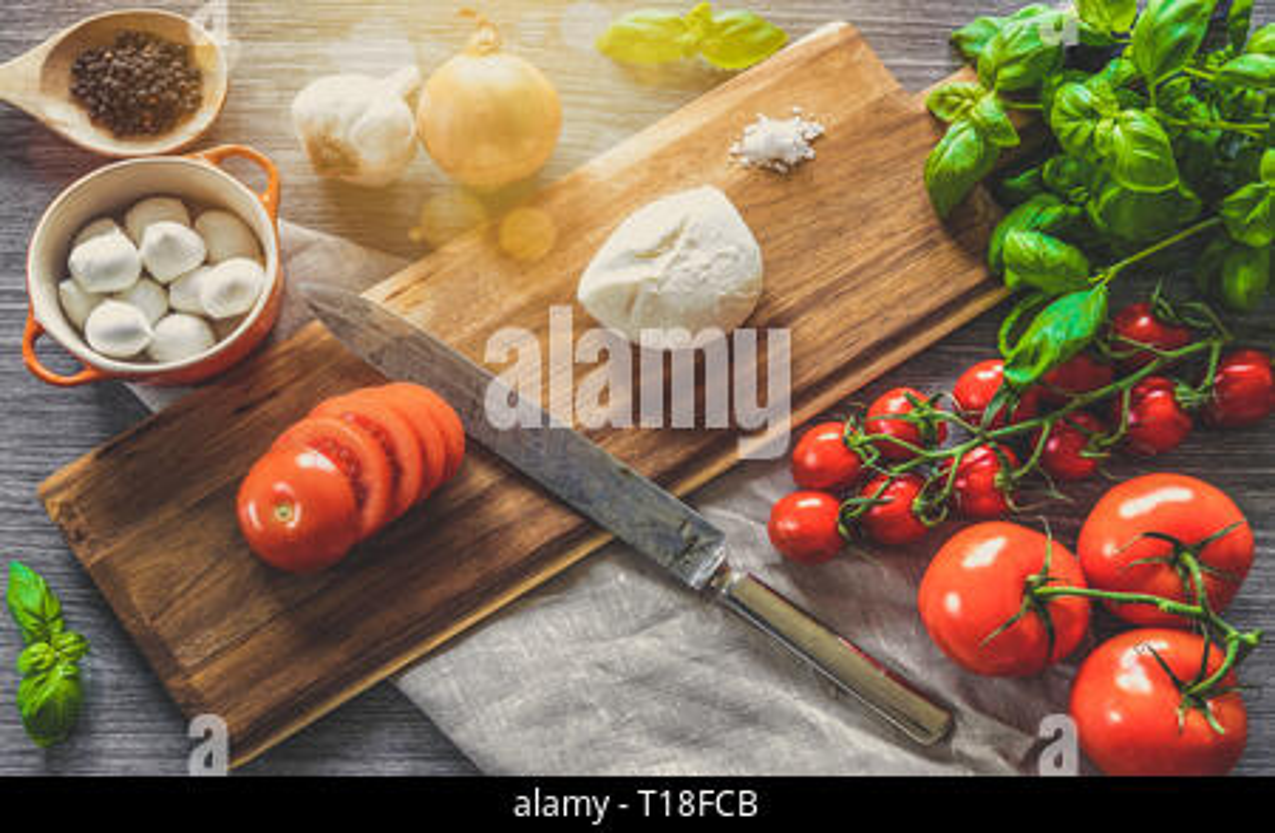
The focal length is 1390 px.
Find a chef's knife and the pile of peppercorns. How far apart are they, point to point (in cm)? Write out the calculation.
Chef's knife: pixel (616, 500), depth ≈ 62.3 cm
Pile of peppercorns: pixel (137, 83), depth ≈ 64.9 cm
Gap in the image plane ≈ 29.5 cm
Depth gap = 64.9 − 62.3 = 2.6 cm
Distance = √(gap in the image plane² + depth gap²) = √(29.5² + 2.6²) = 29.6 cm
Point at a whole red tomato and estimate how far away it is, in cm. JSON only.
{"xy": [1154, 709], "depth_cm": 57.4}
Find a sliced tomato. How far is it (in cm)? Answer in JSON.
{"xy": [386, 440], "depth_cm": 59.1}
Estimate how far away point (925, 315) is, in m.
0.647
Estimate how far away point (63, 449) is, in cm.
65.5
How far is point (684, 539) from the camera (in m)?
0.622
